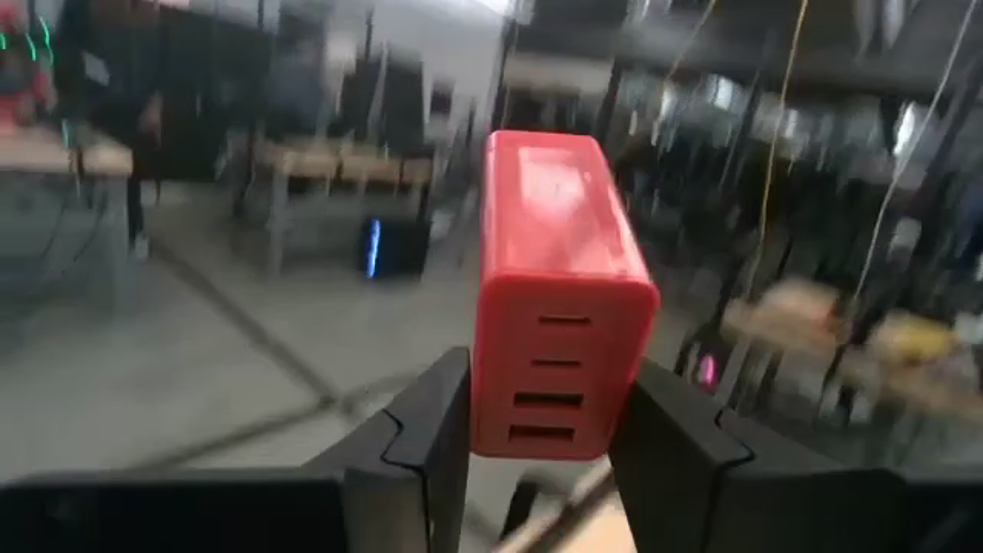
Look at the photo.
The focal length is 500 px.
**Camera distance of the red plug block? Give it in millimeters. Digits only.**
72

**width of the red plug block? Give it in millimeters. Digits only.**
27

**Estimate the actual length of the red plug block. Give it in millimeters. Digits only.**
65

